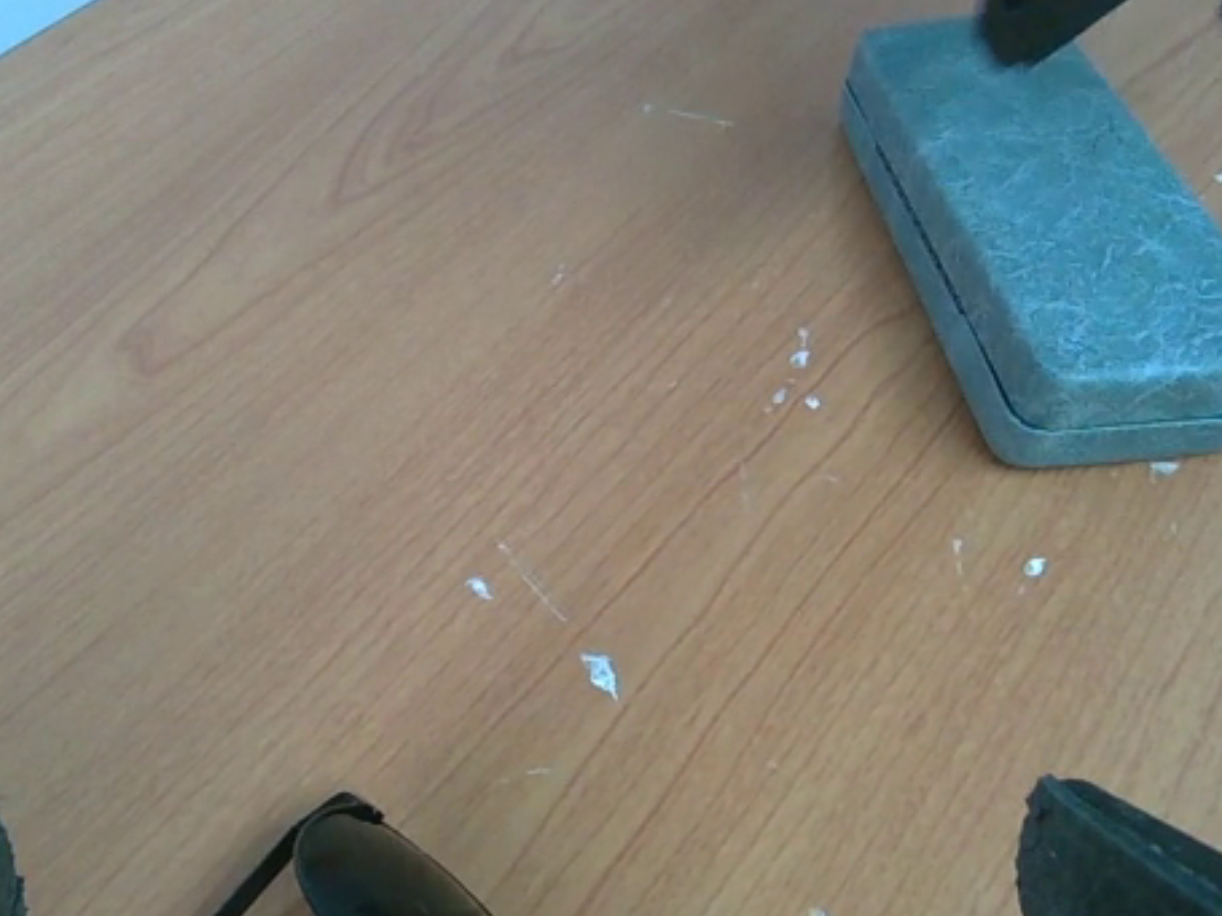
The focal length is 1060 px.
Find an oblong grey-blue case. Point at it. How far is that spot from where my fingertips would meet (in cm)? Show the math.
Where the fingertips would meet: pixel (510, 852), depth ≈ 9.5 cm
Oblong grey-blue case: pixel (1105, 323), depth ≈ 25.2 cm
Forward = object depth − fingertip depth = 25.2 − 9.5 = 15.7 cm
Right of the fingertips ≈ 14.6 cm
Down from the fingertips ≈ -7.0 cm
Total distance = √(forward² + right² + down²) = √(15.7² + 14.6² + (-7.0)²) = 22.6 cm
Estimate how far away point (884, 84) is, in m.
0.32
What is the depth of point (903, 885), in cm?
21.4
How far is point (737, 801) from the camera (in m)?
0.23
